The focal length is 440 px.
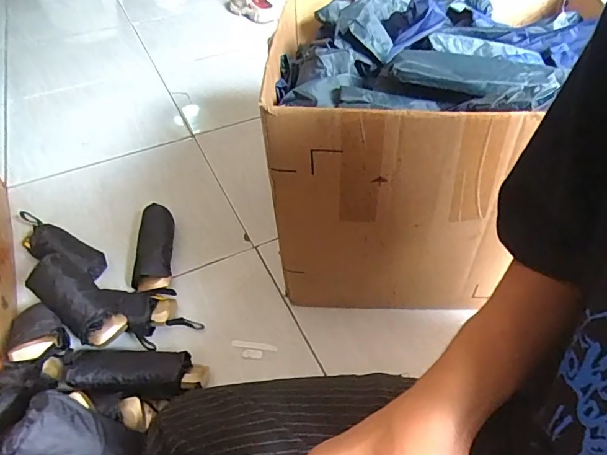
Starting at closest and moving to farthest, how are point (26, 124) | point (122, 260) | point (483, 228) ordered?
point (483, 228), point (122, 260), point (26, 124)

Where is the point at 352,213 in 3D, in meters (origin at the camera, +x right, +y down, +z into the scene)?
(0.060, -0.017, 0.523)

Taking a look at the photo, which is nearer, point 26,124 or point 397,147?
point 397,147

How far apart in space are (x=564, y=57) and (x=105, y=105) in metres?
1.000

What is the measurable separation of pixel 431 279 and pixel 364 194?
0.614ft

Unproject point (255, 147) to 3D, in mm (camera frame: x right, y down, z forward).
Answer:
(-110, -183, 1006)

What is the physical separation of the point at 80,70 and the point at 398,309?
109.7 cm

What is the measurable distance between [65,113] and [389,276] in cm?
89.9

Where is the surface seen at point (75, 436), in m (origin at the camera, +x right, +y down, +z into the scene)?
(-0.224, 0.206, 0.436)

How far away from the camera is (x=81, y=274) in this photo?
64.5cm

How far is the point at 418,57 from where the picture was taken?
48.3 centimetres

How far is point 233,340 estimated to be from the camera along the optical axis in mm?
641

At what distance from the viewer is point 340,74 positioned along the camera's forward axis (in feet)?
1.683

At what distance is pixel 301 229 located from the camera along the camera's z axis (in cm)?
55.8

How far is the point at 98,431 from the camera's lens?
453 millimetres

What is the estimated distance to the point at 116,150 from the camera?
100.4cm

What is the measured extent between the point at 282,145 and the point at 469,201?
21.9cm

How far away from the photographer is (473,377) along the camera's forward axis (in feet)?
0.880

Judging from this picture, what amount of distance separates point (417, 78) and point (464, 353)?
30.2 centimetres

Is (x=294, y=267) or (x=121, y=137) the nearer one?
(x=294, y=267)

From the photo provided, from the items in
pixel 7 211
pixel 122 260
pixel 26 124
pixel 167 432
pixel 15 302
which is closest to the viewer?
pixel 167 432

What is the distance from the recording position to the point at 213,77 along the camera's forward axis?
137.9 cm

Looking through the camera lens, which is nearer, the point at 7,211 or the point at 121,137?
the point at 7,211
